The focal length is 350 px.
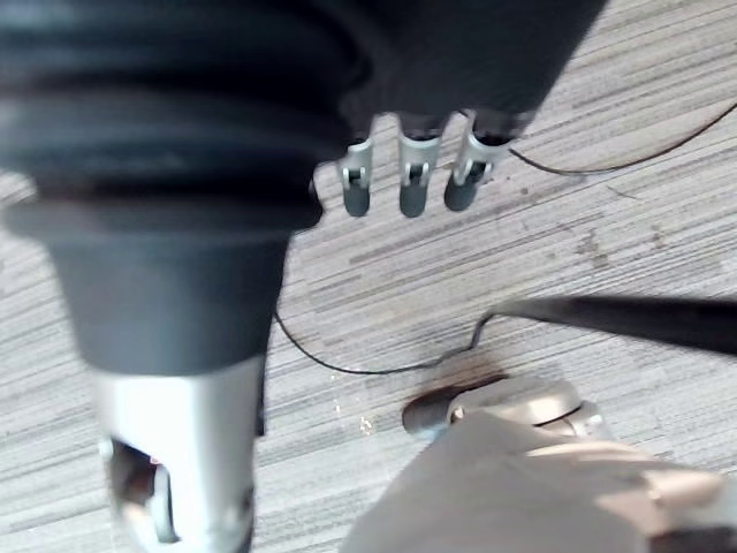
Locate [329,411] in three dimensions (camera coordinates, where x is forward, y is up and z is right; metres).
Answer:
(0.548, -0.194, -0.046)

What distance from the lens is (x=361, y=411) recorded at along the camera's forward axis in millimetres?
532

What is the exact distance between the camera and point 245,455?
0.081 metres

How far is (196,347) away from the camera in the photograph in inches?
2.64

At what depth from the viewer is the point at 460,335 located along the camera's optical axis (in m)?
0.500

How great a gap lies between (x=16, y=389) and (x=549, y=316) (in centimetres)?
103.7

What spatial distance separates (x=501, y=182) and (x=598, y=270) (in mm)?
180

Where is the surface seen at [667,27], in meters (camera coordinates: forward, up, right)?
(0.499, 0.386, 0.455)

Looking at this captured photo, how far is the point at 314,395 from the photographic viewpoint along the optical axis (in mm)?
557

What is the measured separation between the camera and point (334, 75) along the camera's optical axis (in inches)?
2.08

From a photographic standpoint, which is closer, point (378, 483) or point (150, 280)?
point (150, 280)

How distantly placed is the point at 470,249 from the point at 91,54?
51.3 cm

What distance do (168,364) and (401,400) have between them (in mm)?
479

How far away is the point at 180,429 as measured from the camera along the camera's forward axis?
0.238 ft

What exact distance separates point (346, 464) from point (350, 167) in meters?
0.501

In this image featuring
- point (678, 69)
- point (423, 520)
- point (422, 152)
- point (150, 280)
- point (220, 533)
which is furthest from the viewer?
point (678, 69)

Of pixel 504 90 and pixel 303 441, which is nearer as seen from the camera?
pixel 504 90

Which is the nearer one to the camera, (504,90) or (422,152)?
(504,90)

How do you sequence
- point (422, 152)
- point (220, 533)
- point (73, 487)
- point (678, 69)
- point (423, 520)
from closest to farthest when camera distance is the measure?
1. point (220, 533)
2. point (422, 152)
3. point (423, 520)
4. point (678, 69)
5. point (73, 487)

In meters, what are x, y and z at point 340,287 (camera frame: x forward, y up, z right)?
(0.567, 0.003, -0.031)

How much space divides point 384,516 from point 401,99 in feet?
0.740

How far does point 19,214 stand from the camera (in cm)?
5.7

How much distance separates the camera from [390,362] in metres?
0.524
